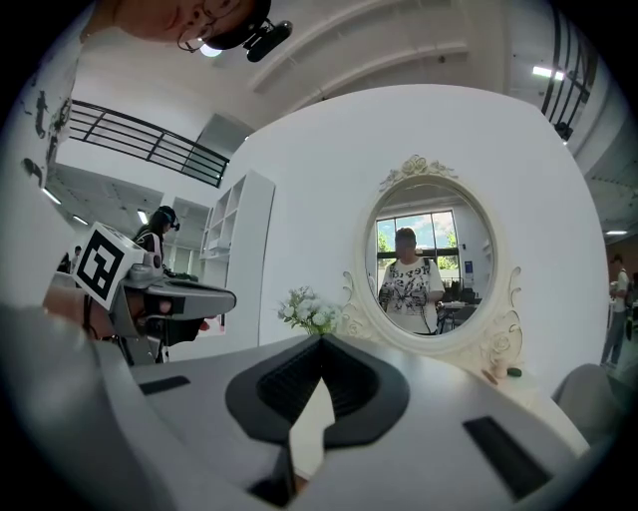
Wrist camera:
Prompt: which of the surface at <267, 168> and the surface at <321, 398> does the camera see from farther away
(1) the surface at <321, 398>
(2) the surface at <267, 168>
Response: 2

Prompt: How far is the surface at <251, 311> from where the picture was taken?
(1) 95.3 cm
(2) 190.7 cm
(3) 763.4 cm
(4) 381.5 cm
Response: 1

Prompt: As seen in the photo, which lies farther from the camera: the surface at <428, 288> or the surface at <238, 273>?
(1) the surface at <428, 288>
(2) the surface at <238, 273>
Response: 2

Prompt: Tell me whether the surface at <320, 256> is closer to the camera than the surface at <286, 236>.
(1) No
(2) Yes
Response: 2

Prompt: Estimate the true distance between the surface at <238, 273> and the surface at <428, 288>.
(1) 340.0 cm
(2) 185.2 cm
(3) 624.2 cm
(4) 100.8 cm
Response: 4

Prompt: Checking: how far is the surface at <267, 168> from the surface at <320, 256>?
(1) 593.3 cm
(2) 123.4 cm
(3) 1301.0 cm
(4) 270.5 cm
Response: 2

